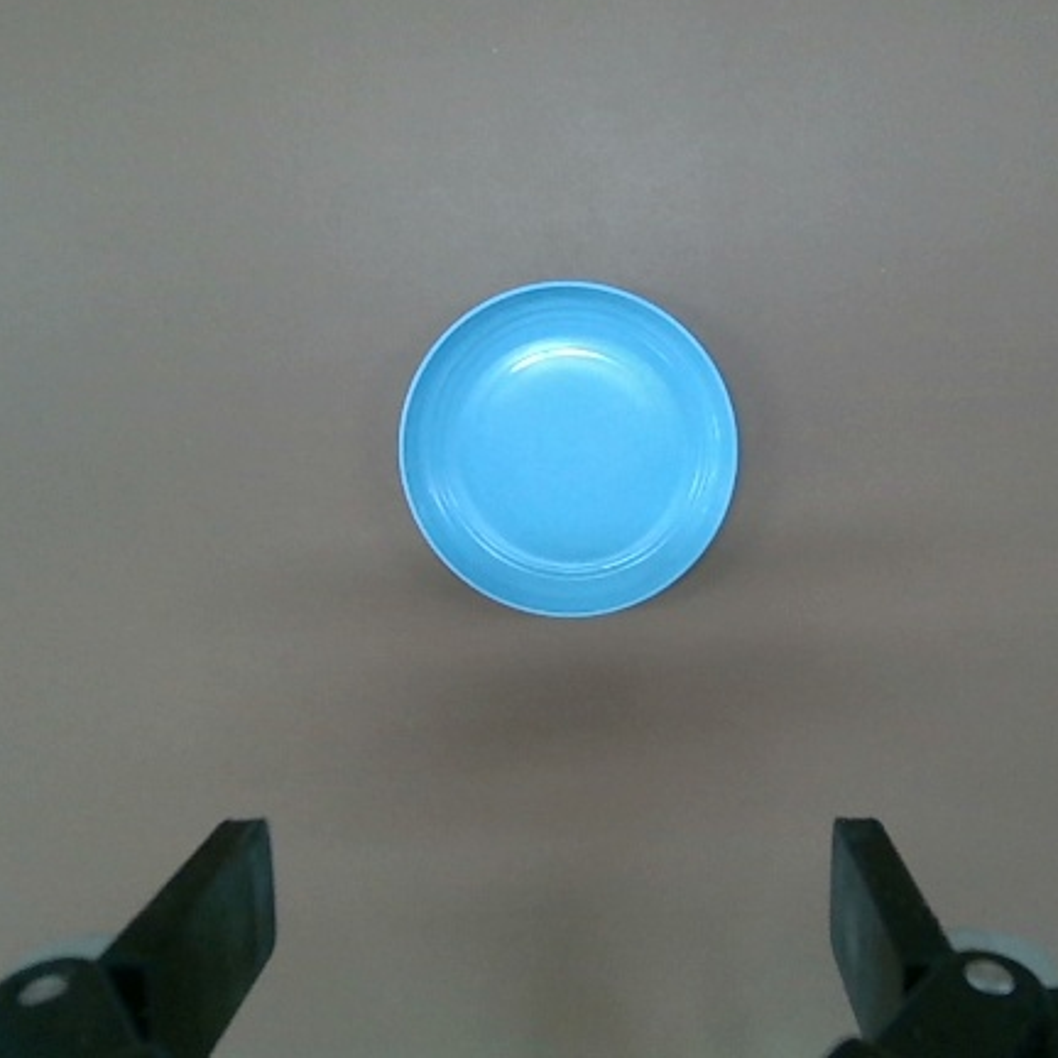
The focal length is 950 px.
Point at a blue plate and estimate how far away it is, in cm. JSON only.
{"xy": [566, 422], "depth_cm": 57.0}
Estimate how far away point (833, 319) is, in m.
0.565
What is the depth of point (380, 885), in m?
0.621
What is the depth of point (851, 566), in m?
0.588
